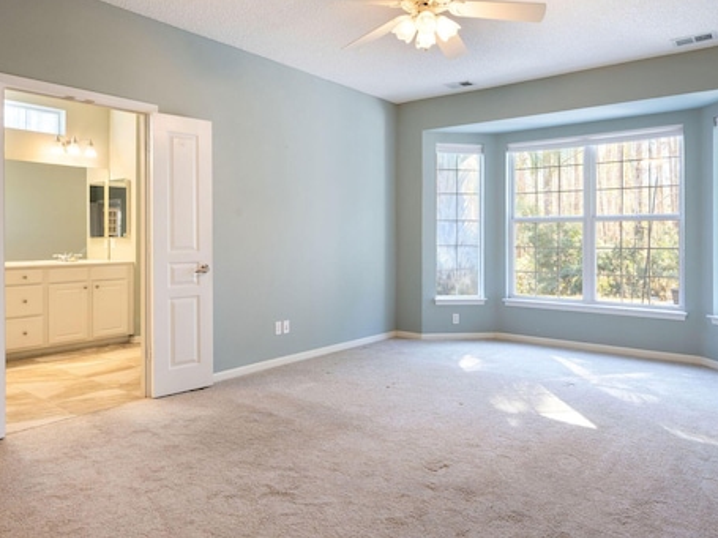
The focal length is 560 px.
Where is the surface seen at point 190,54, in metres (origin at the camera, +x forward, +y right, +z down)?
(4.45, -1.35, -1.72)

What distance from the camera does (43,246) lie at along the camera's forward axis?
6.50 m

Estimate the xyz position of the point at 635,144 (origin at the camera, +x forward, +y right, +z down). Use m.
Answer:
(5.75, 2.90, -1.31)

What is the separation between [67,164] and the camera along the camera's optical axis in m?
6.54

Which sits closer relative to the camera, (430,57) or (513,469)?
(513,469)

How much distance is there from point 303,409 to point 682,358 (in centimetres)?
382

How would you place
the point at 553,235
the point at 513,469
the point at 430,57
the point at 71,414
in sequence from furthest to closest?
the point at 553,235 > the point at 430,57 > the point at 71,414 > the point at 513,469

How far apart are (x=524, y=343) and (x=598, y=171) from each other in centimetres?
208

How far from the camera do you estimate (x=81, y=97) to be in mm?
3813

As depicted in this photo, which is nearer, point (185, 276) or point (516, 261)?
point (185, 276)

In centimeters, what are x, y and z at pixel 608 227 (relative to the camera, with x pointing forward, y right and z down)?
(598, 270, -45)

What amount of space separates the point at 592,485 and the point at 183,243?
3256mm

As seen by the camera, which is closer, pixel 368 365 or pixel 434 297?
pixel 368 365

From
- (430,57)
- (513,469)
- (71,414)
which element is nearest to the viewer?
(513,469)

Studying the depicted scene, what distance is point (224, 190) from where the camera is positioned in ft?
15.7

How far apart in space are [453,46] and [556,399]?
2627mm

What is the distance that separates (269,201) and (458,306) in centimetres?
272

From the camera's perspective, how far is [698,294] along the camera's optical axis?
17.6 feet

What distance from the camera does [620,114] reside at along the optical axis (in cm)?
557

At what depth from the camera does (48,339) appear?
5803 mm

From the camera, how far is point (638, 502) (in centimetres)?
256

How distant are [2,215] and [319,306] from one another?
10.0 feet

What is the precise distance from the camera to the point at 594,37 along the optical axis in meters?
4.42
